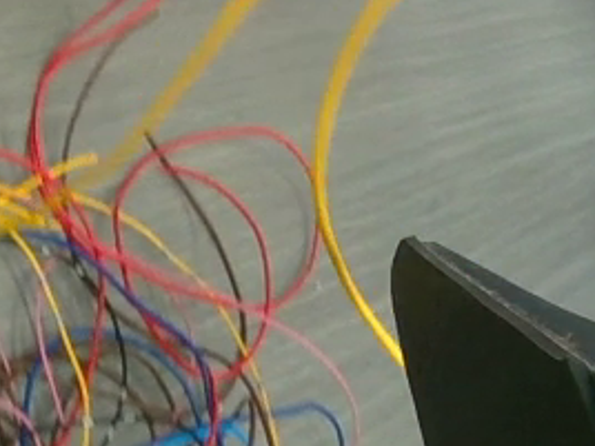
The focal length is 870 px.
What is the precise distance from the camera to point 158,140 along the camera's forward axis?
334 millimetres

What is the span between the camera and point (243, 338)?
0.338 metres

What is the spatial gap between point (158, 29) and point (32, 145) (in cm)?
8.4

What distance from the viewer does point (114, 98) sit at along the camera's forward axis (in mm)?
323

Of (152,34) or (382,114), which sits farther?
(382,114)

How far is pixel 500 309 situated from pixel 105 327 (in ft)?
0.667

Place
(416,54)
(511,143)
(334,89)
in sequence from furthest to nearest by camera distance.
(511,143) → (416,54) → (334,89)

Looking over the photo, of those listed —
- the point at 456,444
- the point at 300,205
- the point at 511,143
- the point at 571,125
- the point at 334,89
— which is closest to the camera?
the point at 456,444

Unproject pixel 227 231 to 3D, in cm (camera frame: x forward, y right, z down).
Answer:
(34.8, -2.8, 0.3)

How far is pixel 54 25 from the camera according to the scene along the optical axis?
1.024ft

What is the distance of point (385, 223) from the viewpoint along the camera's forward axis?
1.373 feet

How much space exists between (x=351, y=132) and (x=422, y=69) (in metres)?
0.079

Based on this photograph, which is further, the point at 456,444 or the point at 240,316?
the point at 240,316

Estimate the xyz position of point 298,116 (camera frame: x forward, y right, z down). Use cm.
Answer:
(39.6, 0.0, -4.8)

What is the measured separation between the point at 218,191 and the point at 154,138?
1.38 inches

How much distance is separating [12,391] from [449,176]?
272 millimetres

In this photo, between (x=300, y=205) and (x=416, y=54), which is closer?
(x=300, y=205)

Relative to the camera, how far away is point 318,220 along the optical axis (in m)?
0.386

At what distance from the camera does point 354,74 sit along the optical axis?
43.2 centimetres

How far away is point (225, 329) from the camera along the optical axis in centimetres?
33.5

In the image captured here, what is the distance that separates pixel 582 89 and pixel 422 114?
18.4 cm

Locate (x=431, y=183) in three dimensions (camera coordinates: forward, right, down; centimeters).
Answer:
(45.3, 6.6, -2.1)

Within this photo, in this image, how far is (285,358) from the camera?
0.353 metres
